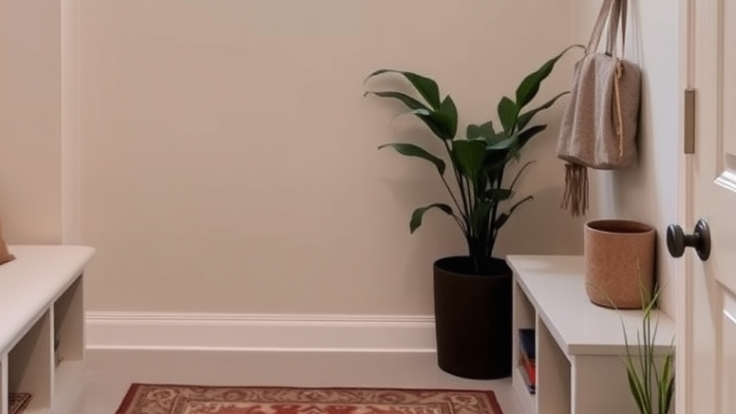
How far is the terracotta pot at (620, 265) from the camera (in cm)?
320.7
